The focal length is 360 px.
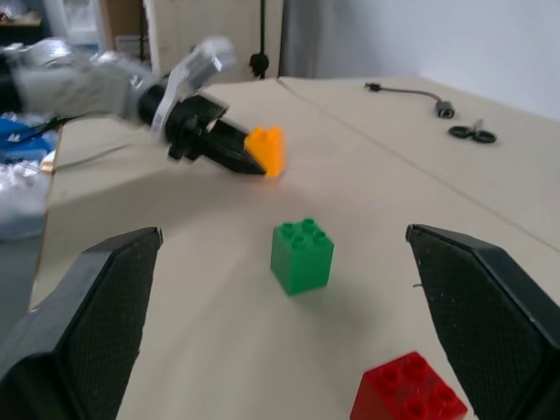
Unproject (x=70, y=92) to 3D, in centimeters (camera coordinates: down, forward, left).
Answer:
(-10.5, 31.4, 18.7)

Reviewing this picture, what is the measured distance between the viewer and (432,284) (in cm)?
9.2

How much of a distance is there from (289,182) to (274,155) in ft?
0.117

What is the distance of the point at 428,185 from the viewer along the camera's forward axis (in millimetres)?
408

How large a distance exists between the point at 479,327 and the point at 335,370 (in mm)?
146

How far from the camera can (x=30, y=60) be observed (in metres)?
0.299

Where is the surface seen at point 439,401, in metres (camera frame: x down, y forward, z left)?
(0.080, 0.151, -0.067)

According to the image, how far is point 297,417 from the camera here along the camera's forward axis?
0.583ft

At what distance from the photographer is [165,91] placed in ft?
1.162

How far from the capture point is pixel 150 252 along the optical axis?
0.308 ft

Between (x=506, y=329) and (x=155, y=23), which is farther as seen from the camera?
(x=155, y=23)

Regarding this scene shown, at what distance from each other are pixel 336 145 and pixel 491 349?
43.5 centimetres

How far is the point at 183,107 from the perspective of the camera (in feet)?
1.153

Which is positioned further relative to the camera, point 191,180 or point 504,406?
point 191,180

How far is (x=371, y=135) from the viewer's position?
20.88 inches

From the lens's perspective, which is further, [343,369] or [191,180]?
[191,180]

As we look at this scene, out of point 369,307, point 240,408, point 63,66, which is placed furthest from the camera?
point 63,66

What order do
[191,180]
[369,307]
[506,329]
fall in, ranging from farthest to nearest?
[191,180] → [369,307] → [506,329]

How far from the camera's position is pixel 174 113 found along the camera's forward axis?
1.141ft

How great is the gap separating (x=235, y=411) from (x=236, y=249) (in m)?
0.130

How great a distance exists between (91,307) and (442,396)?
15.2cm

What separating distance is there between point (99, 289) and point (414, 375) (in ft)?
0.483

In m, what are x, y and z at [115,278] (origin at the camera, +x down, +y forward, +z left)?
(0.014, 0.072, 0.033)
